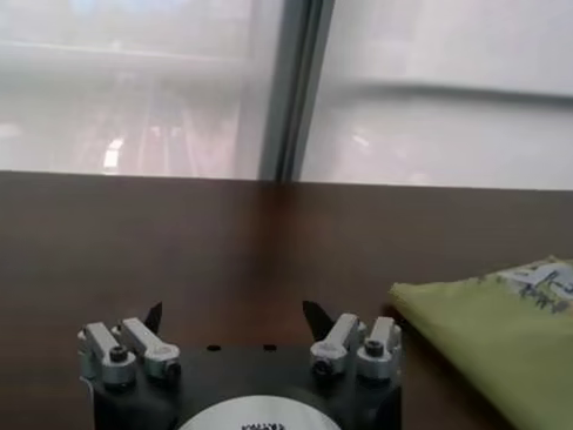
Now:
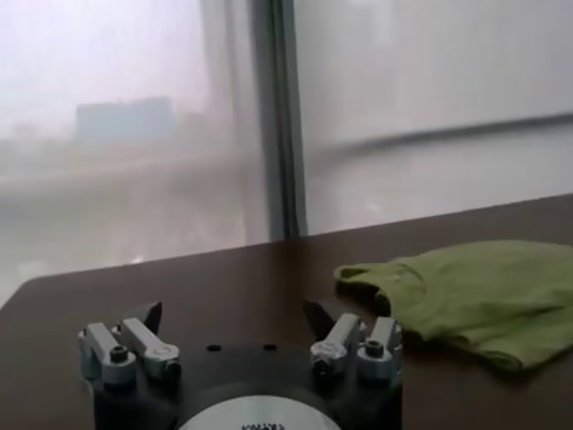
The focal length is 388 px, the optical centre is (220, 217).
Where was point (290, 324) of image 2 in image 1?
[266, 290]
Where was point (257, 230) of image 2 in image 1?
[247, 160]
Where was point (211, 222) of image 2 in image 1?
[200, 140]
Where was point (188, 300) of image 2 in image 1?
[160, 234]
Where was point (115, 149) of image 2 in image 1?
[103, 31]
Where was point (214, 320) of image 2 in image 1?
[185, 266]
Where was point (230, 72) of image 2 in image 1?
out of view
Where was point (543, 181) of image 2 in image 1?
[550, 169]
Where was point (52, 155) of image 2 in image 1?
[24, 21]
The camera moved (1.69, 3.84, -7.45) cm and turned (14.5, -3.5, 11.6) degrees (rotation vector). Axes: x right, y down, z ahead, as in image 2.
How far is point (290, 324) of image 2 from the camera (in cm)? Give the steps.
Match in image 1: (266, 290)
Lens distortion: small
Corrected for the turn = (266, 290) rotated by (-14.5, 3.5, -11.6) degrees = (321, 385)
Parallax in y = 385 - 324 = 61 px
Pixels from centre = 385 - 217 = 168 px
Depth = (focal length * move down - pixels from centre * move ahead) / parallax = (388 * 3.84 - 168 * (-7.45)) / 61 = (1489.92 - (-1251.6)) / 61 = 2741.52 / 61 = 44.9 cm
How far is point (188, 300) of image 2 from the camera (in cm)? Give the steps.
Match in image 1: (160, 234)
Lens distortion: small
Corrected for the turn = (160, 234) rotated by (-14.5, 3.5, -11.6) degrees = (197, 345)
Parallax in y = 345 - 300 = 45 px
Pixels from centre = 345 - 217 = 128 px
Depth = (focal length * move down - pixels from centre * move ahead) / parallax = (388 * 3.84 - 128 * (-7.45)) / 45 = (1489.92 - (-953.6)) / 45 = 2443.52 / 45 = 54.3 cm
